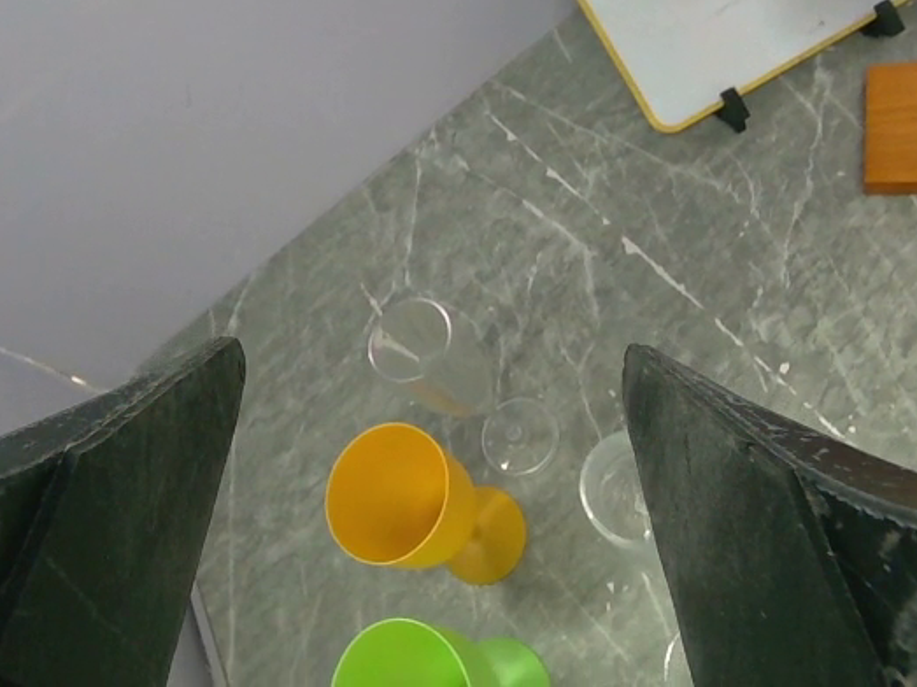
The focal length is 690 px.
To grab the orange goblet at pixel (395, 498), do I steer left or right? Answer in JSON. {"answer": "left"}
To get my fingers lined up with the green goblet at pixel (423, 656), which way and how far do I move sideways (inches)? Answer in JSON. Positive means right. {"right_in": -0.4}
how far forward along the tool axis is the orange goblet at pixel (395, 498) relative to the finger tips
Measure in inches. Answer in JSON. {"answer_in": 4.0}
